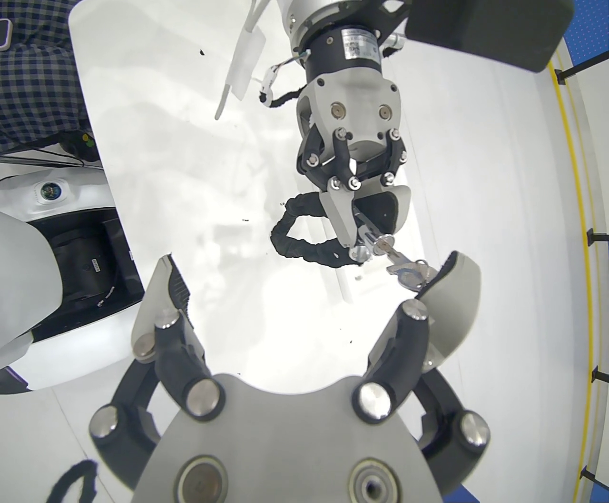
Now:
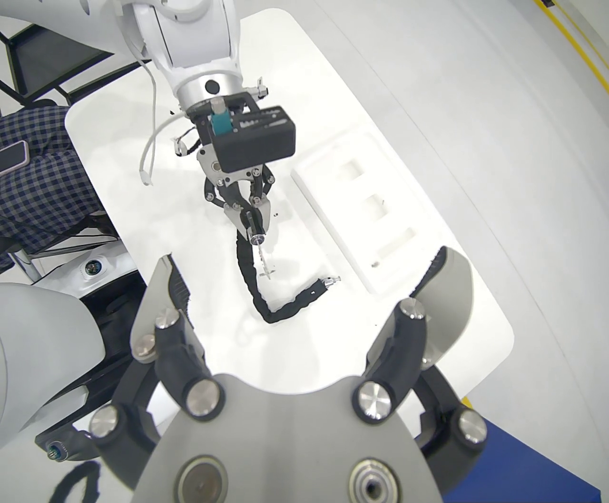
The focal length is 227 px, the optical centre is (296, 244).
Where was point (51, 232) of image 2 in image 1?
[12, 139]
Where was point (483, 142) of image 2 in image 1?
[463, 186]
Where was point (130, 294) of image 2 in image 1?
[85, 230]
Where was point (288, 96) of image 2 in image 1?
hidden
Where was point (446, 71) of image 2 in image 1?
[457, 109]
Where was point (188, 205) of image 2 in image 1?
[195, 164]
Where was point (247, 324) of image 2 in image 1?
[225, 303]
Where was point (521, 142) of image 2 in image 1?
[491, 196]
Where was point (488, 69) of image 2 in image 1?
[491, 121]
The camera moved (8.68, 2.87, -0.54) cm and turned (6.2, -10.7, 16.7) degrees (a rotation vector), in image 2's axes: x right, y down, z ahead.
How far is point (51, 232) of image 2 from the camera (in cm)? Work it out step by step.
Same point in image 1: (12, 139)
Lens distortion: too large to triangulate
Estimated depth ≈ 55.3 cm
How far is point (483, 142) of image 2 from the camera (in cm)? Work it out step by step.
Same point in image 1: (463, 186)
Lens distortion: too large to triangulate
Estimated depth ≈ 124.2 cm
